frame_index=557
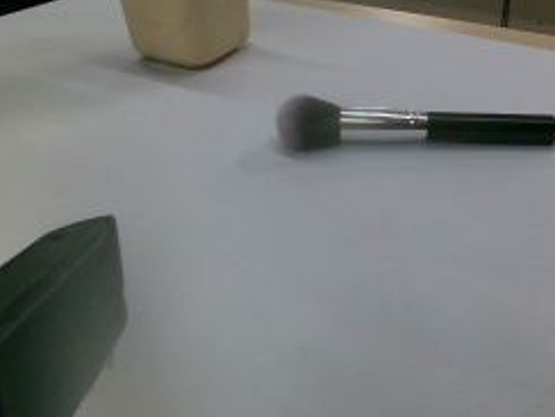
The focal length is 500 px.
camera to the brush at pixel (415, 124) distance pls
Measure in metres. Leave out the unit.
0.280
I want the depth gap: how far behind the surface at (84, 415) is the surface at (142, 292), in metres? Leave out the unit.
0.042
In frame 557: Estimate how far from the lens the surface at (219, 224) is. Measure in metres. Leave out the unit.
0.244
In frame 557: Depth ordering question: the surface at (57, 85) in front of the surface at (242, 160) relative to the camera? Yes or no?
No
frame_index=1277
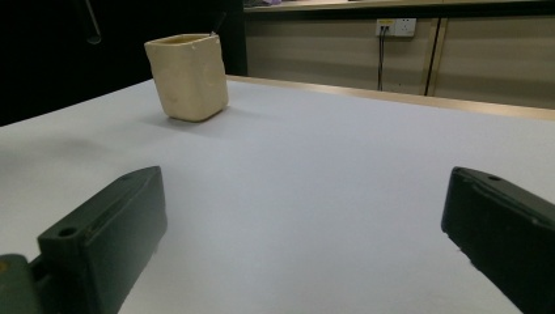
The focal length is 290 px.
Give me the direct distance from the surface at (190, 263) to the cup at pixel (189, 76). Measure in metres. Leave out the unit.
0.254
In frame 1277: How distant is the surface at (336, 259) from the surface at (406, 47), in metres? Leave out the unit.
1.406
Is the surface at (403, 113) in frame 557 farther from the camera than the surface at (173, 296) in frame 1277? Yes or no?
Yes
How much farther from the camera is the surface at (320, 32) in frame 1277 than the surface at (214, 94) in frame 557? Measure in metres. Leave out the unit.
1.134
